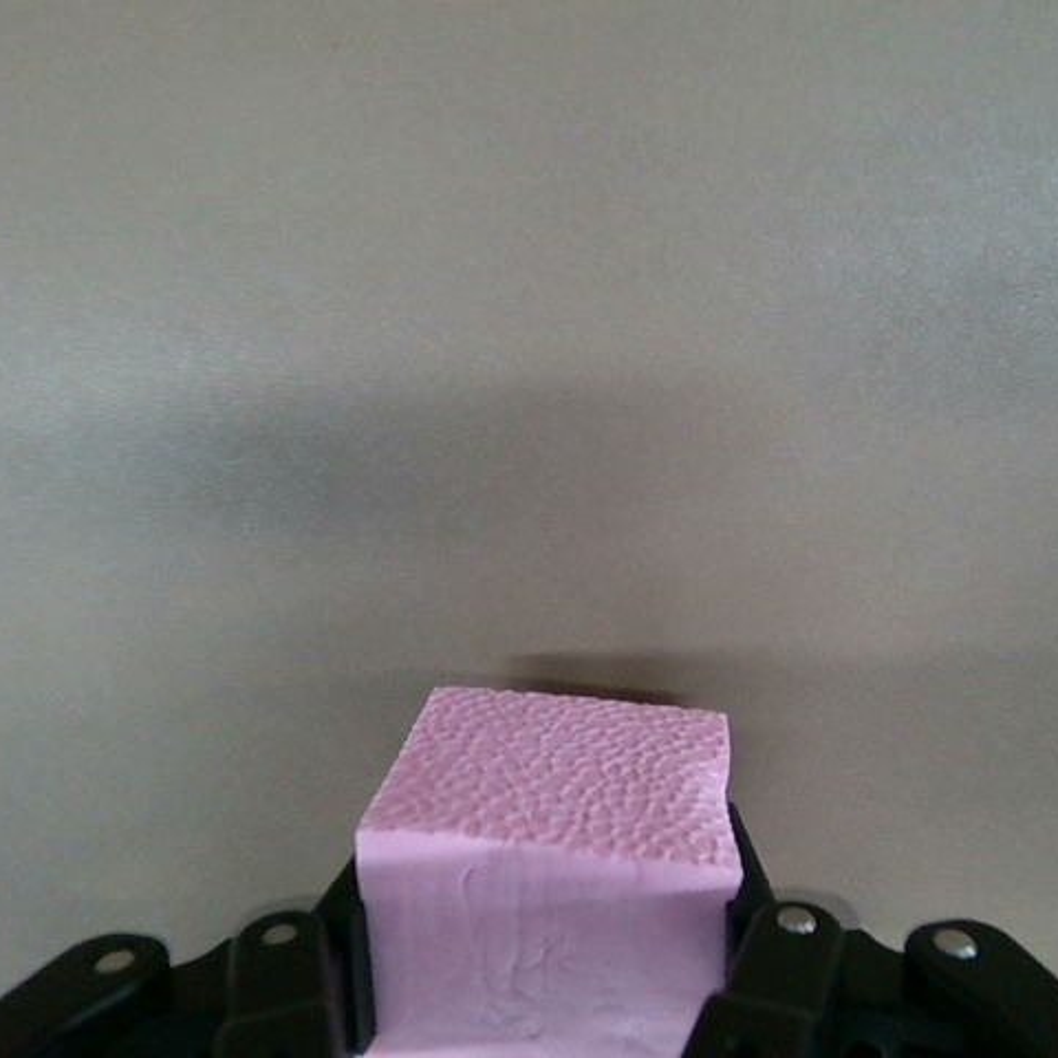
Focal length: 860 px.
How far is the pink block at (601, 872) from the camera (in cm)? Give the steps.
Real size: about 5.7 cm
Opposite edges: (360, 872), (739, 872)
Size in pixels = 739 - 360 = 379 px
Distance = focal length * real size / size in pixels = 860 * 5.7 / 379 = 12.9 cm
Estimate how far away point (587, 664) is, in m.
0.19
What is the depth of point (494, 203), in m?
0.17
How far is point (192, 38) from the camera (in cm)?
17.5
